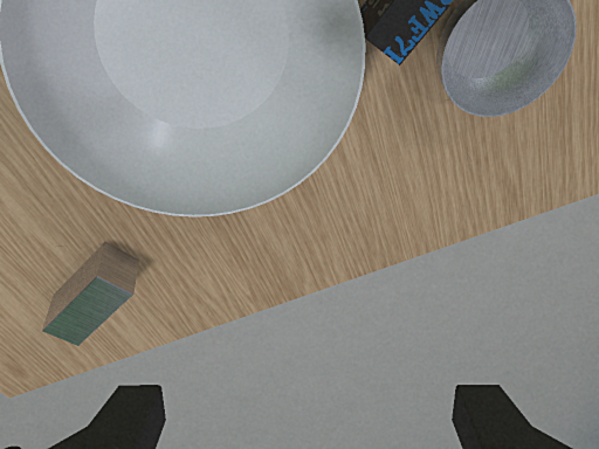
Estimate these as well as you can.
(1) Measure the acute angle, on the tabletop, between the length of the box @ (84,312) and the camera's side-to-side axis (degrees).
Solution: About 44°.
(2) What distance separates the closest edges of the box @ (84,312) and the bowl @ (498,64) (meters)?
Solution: About 0.255 m.
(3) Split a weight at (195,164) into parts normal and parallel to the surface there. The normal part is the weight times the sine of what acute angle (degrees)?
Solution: About 41°.
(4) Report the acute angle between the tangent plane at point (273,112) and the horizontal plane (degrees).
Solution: About 41°.
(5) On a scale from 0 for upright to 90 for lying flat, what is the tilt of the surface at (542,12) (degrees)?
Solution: About 37°.
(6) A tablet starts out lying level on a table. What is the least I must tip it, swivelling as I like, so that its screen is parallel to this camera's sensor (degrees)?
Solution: About 39°.
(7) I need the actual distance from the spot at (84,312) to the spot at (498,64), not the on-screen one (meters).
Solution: About 0.337 m.
